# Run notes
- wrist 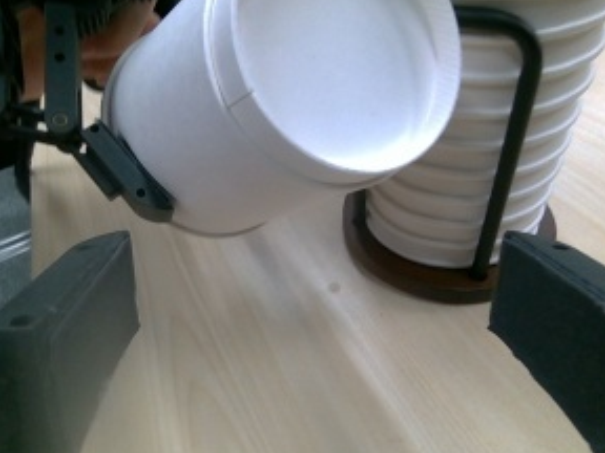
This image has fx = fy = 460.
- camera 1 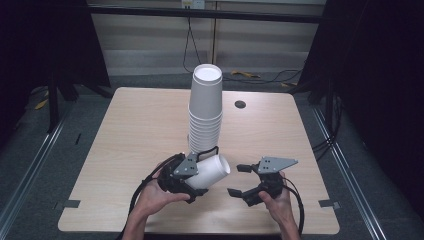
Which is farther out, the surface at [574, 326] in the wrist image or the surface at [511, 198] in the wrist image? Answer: The surface at [511, 198] in the wrist image
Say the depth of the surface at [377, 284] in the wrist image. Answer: Approx. 23 cm
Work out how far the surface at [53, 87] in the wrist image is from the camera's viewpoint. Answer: Approx. 14 cm
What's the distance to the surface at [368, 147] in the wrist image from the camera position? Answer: Approx. 10 cm
